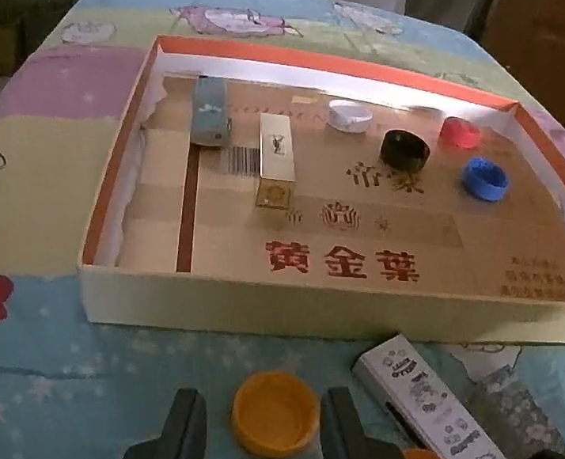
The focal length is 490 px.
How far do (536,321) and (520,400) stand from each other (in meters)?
0.045

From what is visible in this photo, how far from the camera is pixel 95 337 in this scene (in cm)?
17.3

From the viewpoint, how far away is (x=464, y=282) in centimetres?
23.8

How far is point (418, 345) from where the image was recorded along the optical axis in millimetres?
200

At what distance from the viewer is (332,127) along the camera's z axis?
32.1cm

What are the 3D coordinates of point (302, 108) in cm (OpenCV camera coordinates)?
(1.4, -8.6, 33.7)

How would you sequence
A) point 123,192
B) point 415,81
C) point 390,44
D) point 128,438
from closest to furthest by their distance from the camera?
point 128,438, point 123,192, point 415,81, point 390,44

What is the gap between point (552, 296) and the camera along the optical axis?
0.246 metres

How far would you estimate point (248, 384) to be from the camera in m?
0.161

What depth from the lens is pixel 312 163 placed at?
0.928 ft

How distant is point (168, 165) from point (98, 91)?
106 millimetres

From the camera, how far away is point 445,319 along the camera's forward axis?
0.631 feet

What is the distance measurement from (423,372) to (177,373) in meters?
0.096

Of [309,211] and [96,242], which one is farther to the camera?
[309,211]

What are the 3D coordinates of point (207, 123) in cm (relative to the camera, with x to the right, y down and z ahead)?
(-4.2, -6.1, 26.9)

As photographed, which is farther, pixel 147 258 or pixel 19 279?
pixel 147 258

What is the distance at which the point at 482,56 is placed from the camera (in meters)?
0.601

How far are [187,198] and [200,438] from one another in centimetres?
15.6

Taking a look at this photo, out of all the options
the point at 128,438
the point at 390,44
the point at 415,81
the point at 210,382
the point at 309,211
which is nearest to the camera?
the point at 128,438

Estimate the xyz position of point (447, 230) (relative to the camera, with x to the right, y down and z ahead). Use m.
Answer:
(0.093, 0.000, 0.264)

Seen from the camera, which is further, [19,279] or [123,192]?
[123,192]

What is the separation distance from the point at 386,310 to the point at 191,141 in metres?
0.146

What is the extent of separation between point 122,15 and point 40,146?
26.3 cm
